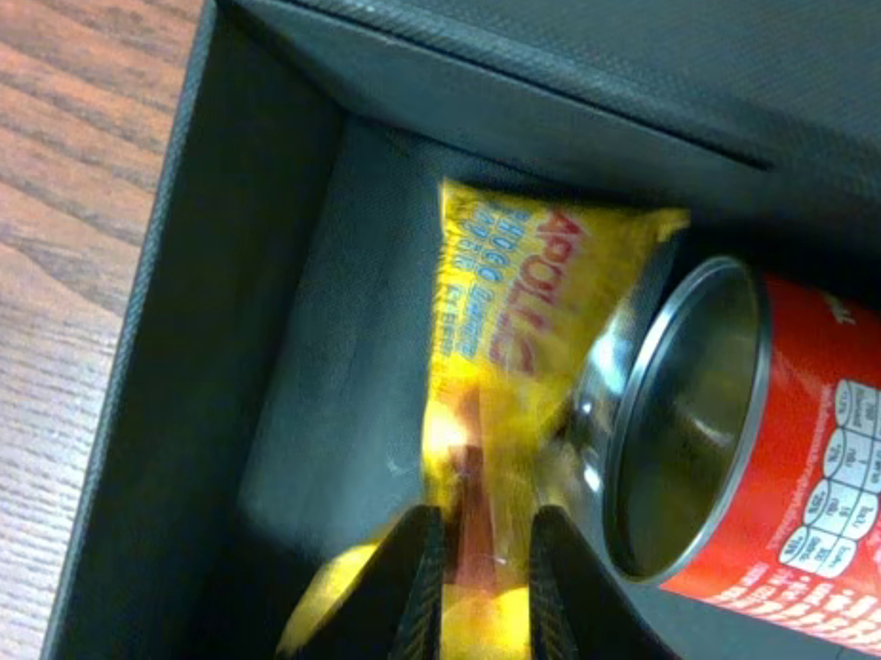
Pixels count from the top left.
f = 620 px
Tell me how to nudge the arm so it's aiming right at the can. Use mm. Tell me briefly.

Roughly 54 millimetres to the right and 8 millimetres up.

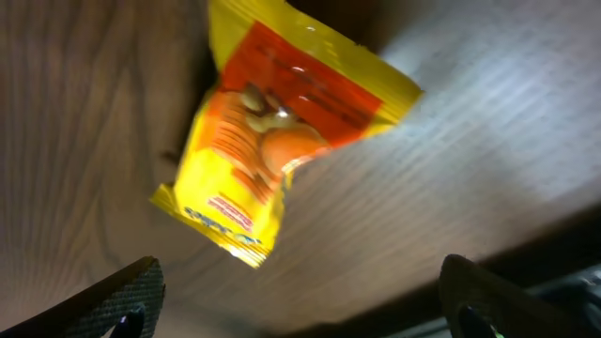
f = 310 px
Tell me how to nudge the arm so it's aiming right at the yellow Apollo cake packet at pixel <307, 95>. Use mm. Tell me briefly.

Roughly 3 millimetres to the right and 53 millimetres up.

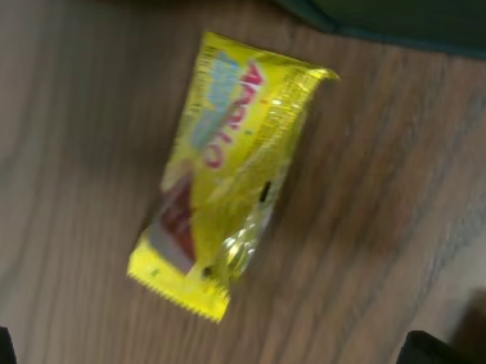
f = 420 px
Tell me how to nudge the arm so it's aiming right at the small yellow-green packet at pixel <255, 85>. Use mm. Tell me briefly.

Roughly 19 millimetres to the right and 45 millimetres up.

